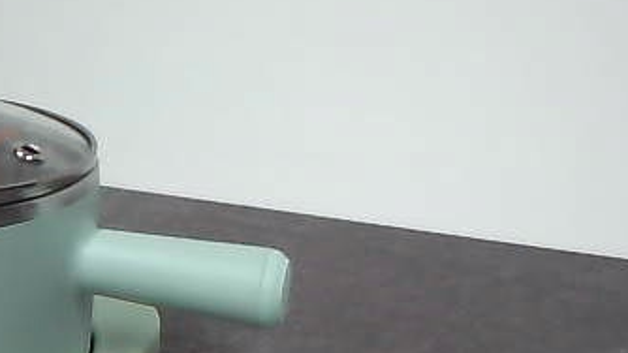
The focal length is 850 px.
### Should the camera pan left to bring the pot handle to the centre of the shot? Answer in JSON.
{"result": "yes"}

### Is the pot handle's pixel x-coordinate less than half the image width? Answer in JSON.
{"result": "yes"}

